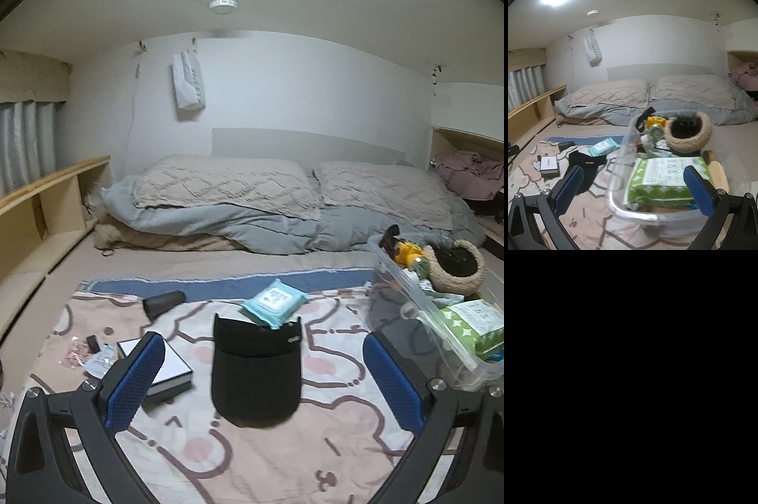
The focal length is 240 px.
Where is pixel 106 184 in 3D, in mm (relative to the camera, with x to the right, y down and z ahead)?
(-781, -371, 1070)

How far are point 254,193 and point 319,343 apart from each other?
1.770 ft

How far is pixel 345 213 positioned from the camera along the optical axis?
0.82m

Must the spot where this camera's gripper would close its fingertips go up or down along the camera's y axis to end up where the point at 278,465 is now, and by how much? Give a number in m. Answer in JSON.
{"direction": "down", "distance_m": 0.250}

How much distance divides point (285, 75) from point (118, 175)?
1.00 meters

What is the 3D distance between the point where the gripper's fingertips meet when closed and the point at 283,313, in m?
0.37

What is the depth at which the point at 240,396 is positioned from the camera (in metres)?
0.31

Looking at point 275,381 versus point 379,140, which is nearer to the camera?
point 275,381

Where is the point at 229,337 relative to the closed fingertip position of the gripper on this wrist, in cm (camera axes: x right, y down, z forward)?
(-4.4, 10.1, 24.8)

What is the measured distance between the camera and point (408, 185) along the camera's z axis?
890 millimetres

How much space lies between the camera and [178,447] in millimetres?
246

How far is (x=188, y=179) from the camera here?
804mm

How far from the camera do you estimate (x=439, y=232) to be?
80.5 cm

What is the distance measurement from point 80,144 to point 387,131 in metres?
1.73

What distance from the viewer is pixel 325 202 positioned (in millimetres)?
847

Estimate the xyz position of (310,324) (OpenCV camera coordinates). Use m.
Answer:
(0.125, 0.156, 0.482)

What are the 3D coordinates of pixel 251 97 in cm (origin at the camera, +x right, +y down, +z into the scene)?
(-1.1, -75.9, 98.7)

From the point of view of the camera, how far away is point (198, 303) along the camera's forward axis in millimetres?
526

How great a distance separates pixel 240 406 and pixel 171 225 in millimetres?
597

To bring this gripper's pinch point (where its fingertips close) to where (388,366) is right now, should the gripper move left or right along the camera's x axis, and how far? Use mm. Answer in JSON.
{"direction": "right", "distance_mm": 49}

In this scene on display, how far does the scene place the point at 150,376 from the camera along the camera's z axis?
0.287 feet

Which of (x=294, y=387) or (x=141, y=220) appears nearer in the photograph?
(x=294, y=387)

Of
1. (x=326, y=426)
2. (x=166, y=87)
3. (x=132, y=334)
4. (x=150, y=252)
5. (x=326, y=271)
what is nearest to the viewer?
(x=326, y=426)

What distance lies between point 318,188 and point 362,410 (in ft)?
2.71

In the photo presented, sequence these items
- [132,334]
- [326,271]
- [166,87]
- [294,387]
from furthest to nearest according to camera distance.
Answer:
1. [166,87]
2. [326,271]
3. [132,334]
4. [294,387]

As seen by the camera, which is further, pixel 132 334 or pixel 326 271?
pixel 326 271

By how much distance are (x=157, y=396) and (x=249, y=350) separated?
0.17 m
